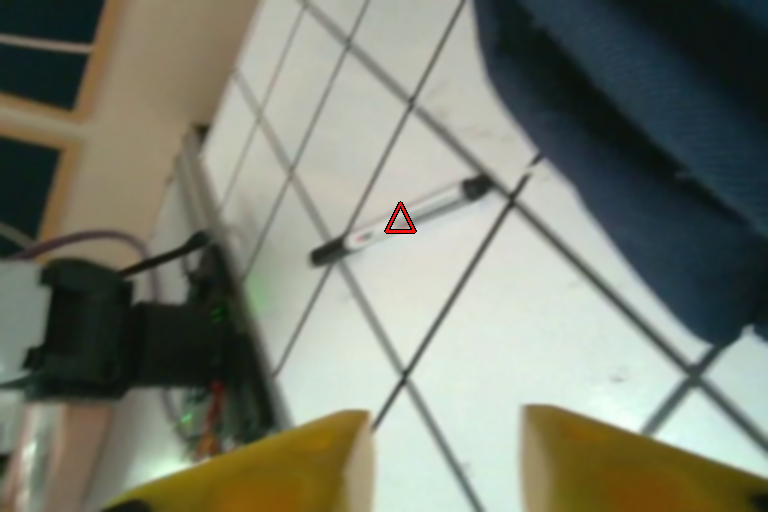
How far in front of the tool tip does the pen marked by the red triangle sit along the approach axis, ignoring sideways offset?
7.9 in
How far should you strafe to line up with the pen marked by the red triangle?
Left by 0.7 in
